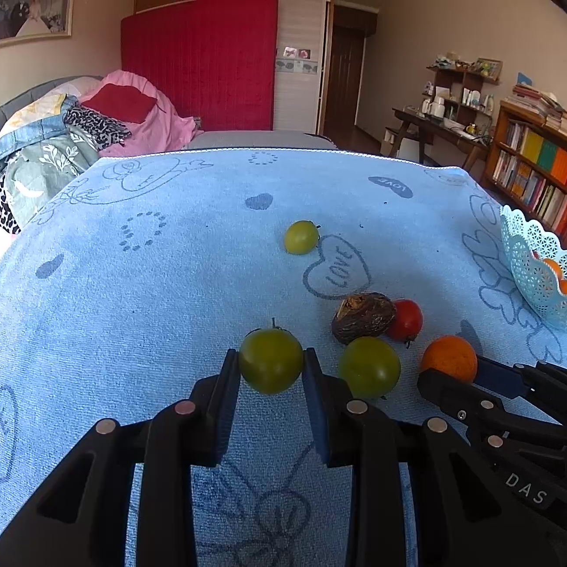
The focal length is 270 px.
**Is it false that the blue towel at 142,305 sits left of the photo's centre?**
no

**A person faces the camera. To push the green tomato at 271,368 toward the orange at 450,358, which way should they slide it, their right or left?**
left

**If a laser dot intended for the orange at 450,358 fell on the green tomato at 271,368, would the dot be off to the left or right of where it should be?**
left

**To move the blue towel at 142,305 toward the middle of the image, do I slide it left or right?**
right

